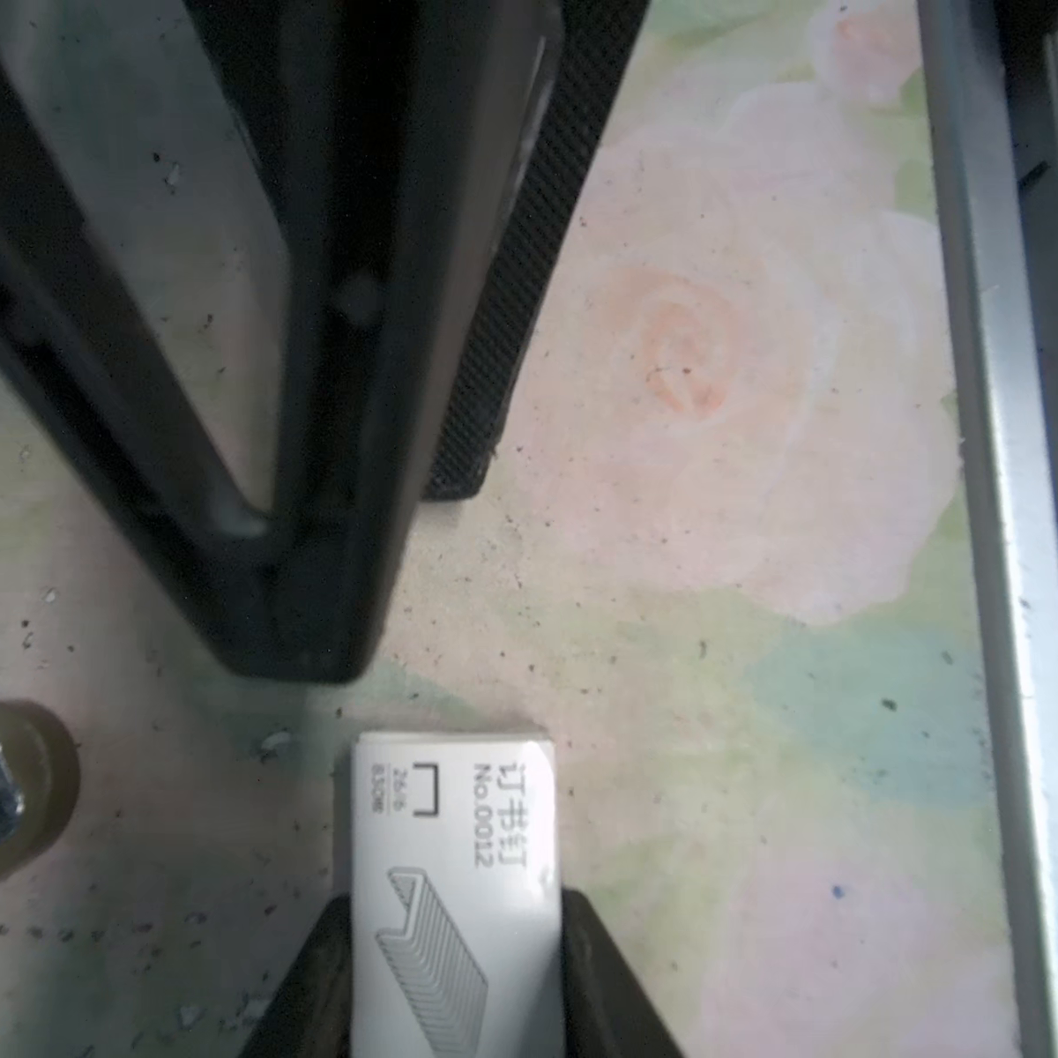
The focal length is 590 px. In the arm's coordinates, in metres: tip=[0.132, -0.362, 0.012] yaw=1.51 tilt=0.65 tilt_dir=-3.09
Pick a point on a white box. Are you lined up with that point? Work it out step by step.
White box: pixel (454, 799)
Spot straight below the gripper: (447, 921)
Offset right in the picture ≈ 0.001 m
Offset up in the picture ≈ 0.018 m
Picture right, in the arm's axes = (cos(yaw), sin(yaw)) = (cos(1.51), sin(1.51)) = (0.061, 0.998)
Picture up, in the arm's axes = (-sin(yaw), cos(yaw)) = (-0.998, 0.061)
Move = offset right × picture right + offset up × picture up = 0.001 × (0.061, 0.998) + 0.018 × (-0.998, 0.061) = (-0.018, 0.002) m
New position = tip + move = (0.132, -0.362) + (-0.018, 0.002) = (0.114, -0.360) m
Length of the move = √((-0.018)² + 0.002²) = 0.018 m
Lined up (within 0.02 m)? 0.018 < 0.02, so yes
